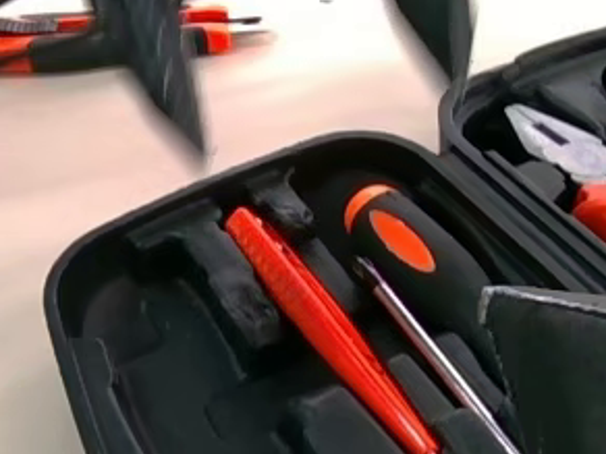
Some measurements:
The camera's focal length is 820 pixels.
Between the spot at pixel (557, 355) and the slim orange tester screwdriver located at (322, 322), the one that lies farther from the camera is the slim orange tester screwdriver located at (322, 322).
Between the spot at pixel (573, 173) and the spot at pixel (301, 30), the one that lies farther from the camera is the spot at pixel (301, 30).
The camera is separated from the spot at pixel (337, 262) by 11 in.
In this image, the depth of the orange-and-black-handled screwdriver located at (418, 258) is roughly 10 in.
